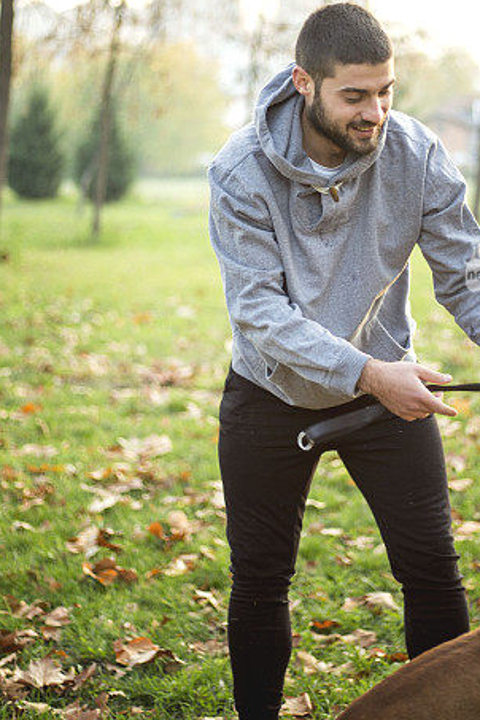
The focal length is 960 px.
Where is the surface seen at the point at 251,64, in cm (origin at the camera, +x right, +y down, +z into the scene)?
(27, -682, 2156)

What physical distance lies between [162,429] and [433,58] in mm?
15704

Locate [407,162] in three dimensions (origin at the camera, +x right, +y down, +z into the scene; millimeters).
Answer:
(571, -671, 3188)

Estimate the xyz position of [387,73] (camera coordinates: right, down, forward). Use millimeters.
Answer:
(468, -911, 2960)

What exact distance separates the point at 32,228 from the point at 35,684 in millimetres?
21415

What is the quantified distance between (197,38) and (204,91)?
957cm

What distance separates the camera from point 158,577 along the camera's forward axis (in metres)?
5.33

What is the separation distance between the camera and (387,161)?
126 inches

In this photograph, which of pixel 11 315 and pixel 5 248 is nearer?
pixel 11 315

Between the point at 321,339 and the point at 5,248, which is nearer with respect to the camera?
the point at 321,339

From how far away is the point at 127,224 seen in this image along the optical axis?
85.8ft

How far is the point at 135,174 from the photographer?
34.8 m

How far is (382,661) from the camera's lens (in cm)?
433

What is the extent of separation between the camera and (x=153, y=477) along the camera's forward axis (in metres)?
6.78

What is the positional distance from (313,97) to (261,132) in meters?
0.22

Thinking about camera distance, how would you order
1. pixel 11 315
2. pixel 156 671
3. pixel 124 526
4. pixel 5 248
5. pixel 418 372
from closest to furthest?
pixel 418 372 < pixel 156 671 < pixel 124 526 < pixel 11 315 < pixel 5 248

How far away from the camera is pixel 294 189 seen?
3152 millimetres

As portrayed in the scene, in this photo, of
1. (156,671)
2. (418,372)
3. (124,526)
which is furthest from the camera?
(124,526)

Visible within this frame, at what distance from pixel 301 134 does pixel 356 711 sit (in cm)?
181

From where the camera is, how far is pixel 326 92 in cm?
299

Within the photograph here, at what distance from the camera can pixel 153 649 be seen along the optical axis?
4603mm

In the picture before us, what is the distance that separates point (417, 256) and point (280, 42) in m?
5.64
